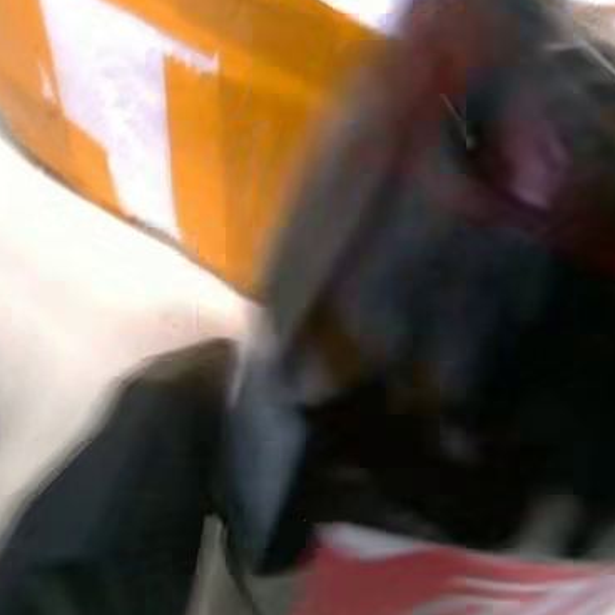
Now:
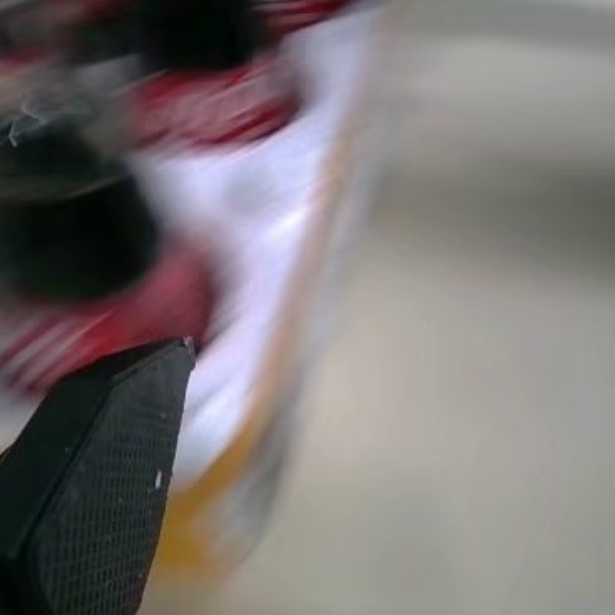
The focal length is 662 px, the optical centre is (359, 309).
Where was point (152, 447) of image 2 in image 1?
on the gripper
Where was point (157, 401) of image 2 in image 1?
on the gripper
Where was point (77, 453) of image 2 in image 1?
on the gripper
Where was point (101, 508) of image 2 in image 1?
on the gripper
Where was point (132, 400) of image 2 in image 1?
on the gripper
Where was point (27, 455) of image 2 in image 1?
on the gripper
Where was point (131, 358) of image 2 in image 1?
on the gripper
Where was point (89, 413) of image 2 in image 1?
on the gripper
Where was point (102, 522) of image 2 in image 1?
on the gripper
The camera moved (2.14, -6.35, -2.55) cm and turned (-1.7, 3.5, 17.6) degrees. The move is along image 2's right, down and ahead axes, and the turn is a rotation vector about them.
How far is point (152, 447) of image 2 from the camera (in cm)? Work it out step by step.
In image 1: it moves with the camera, so can't triangulate
Depth ≈ 8.5 cm
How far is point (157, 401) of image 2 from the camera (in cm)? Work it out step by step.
In image 1: it moves with the camera, so can't triangulate
Depth ≈ 8.8 cm
